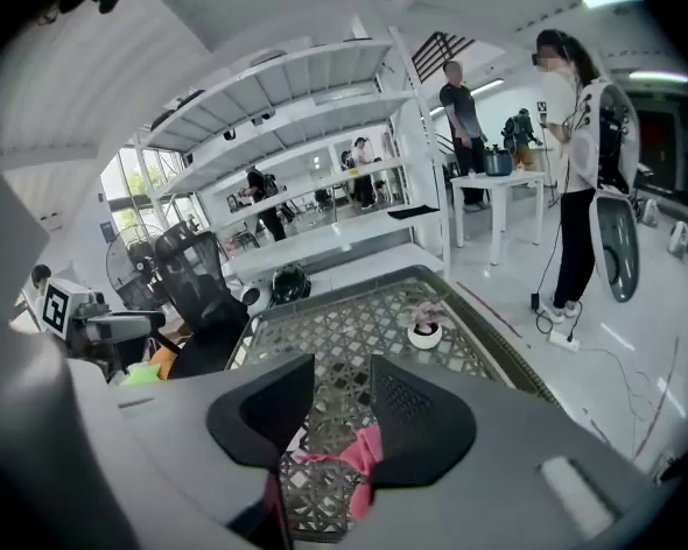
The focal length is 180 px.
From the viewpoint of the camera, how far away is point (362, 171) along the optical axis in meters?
0.97

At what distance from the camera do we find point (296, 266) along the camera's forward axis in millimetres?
1564

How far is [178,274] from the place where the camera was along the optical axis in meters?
0.91

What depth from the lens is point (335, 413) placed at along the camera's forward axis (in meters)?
0.26

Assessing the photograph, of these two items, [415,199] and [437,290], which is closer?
[437,290]

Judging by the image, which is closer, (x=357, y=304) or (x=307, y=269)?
(x=357, y=304)

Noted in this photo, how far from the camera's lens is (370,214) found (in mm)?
1578

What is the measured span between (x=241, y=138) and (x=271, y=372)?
123.5cm

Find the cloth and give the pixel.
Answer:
(363, 455)

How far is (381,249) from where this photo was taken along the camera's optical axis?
189.0 cm

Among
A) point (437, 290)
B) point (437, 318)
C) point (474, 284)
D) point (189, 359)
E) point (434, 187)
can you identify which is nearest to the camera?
point (437, 318)

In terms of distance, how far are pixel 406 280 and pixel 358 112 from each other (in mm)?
1206

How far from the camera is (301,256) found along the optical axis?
1.18m

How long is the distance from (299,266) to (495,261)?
1803 mm

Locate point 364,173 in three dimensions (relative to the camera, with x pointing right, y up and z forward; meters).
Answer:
(0.126, 0.618, 0.973)

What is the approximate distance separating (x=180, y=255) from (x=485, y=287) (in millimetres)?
2221

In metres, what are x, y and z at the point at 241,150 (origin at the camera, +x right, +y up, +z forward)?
(-0.695, 0.848, 0.944)

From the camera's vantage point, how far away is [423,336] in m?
0.29
